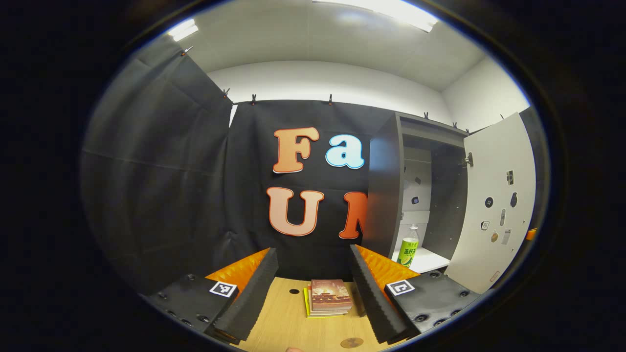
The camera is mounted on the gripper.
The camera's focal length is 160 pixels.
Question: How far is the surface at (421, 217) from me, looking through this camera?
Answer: 0.640 m

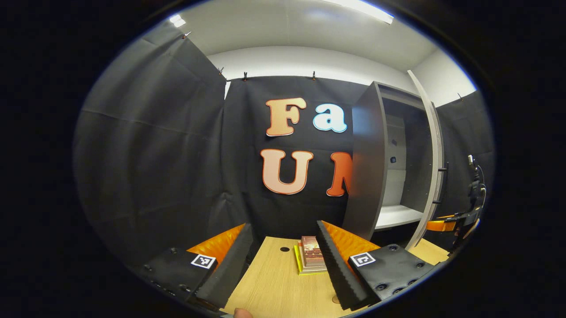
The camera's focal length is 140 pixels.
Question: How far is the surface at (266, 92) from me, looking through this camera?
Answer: 0.905 m

